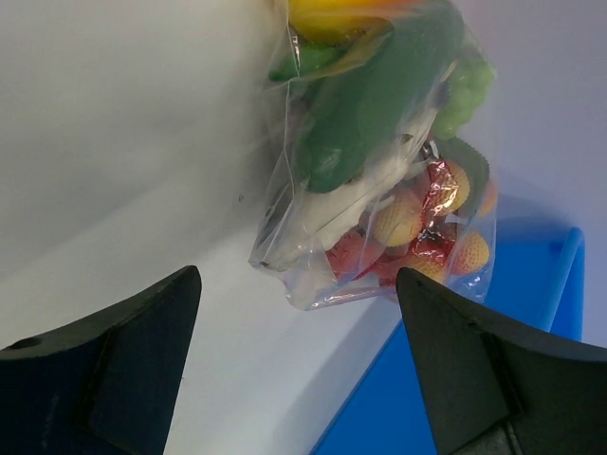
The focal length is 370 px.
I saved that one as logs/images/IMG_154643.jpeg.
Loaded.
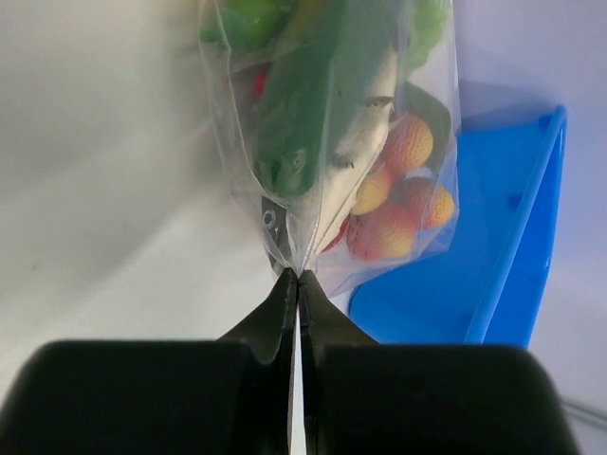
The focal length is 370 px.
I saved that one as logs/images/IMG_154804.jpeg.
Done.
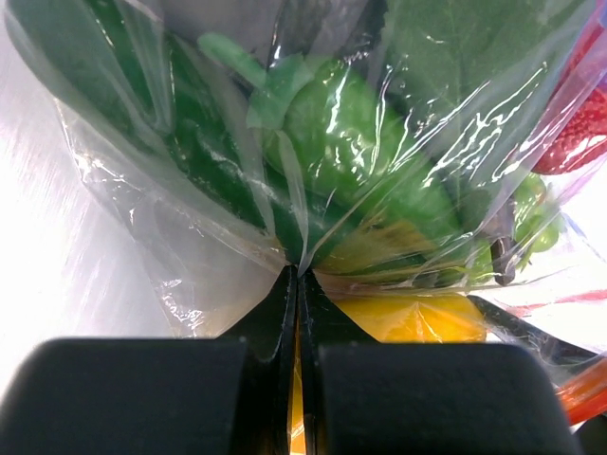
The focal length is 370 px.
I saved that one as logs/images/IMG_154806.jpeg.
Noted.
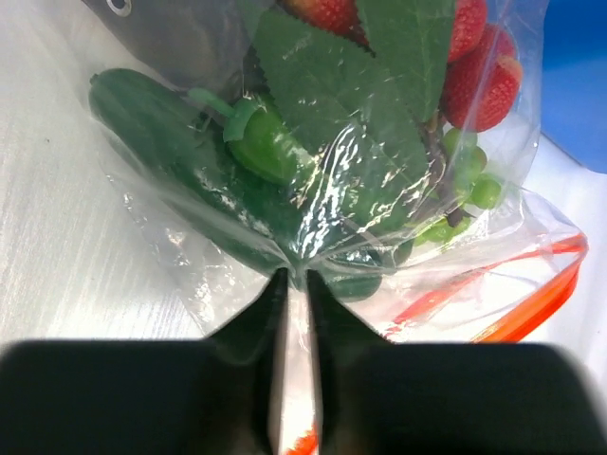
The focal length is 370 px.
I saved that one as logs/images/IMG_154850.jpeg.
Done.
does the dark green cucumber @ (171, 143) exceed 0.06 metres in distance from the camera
yes
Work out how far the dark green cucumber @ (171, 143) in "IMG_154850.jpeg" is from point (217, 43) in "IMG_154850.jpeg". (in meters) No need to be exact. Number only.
0.04
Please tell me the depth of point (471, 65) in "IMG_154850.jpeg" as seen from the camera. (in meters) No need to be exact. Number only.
0.16
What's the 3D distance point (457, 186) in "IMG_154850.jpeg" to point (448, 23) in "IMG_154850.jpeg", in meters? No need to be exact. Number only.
0.07
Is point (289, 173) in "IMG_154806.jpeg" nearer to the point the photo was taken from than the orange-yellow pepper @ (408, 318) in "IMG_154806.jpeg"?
yes
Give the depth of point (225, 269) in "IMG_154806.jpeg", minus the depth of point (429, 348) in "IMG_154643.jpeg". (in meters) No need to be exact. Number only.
0.04
